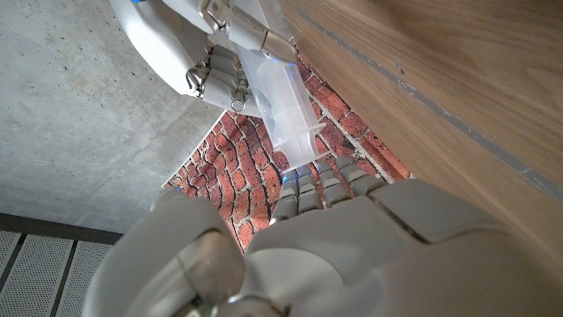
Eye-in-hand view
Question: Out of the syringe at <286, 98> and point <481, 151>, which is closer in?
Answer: the syringe at <286, 98>

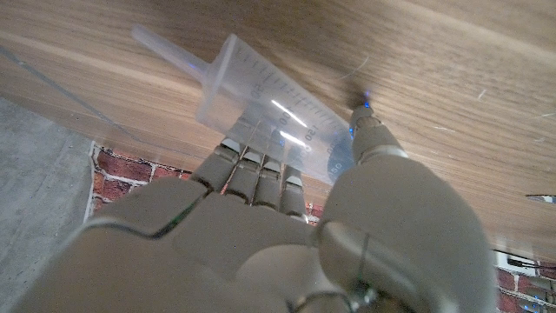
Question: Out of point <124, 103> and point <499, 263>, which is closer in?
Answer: point <124, 103>

